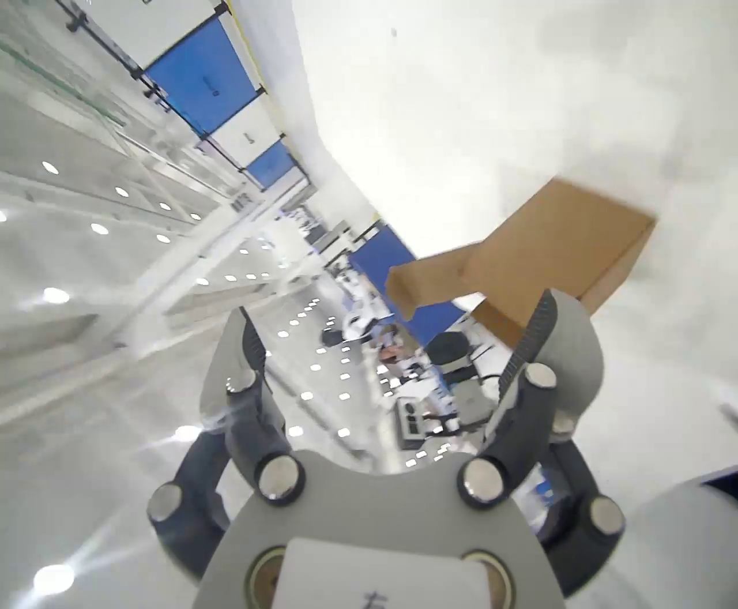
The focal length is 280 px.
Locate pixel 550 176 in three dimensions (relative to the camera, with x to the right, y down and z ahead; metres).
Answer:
(0.142, -0.098, 0.228)

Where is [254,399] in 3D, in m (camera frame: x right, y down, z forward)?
(-0.036, 0.031, 0.079)

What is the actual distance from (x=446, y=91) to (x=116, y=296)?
18.886 ft

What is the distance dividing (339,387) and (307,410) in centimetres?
85.3

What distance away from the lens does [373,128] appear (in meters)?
0.43

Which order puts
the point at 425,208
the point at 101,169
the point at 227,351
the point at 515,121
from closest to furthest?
the point at 227,351 → the point at 515,121 → the point at 425,208 → the point at 101,169

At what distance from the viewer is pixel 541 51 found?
0.538 feet

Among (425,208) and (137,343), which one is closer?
(425,208)

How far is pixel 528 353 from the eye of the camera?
86mm

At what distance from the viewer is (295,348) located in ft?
20.56

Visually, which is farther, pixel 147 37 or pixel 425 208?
pixel 147 37

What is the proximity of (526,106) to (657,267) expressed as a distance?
156mm

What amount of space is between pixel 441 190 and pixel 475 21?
0.22m

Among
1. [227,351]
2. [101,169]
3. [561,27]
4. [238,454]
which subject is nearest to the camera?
[238,454]

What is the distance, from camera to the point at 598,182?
0.643ft

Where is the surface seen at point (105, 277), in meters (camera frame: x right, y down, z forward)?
(-4.412, -0.270, 4.134)

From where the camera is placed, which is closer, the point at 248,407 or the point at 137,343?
the point at 248,407

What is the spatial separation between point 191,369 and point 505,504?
5.97 metres

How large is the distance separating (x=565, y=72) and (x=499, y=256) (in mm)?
121

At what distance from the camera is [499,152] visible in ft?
0.84

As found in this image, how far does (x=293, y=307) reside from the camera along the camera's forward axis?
6566 millimetres

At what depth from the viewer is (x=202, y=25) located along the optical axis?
8.916ft

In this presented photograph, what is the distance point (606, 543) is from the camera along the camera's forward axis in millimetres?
55
